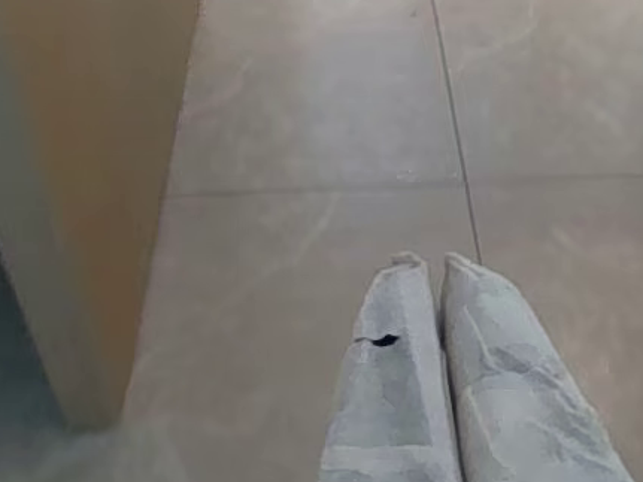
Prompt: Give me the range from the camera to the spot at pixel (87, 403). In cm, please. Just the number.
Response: 97.0

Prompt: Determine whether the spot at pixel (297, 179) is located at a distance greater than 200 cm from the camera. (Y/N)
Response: N

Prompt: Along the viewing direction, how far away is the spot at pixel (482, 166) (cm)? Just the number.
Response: 132.7

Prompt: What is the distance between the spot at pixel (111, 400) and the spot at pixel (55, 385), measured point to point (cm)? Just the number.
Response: 6.0

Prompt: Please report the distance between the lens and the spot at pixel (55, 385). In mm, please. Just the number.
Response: 949

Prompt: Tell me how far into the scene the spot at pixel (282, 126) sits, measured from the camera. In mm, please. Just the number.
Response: 1430

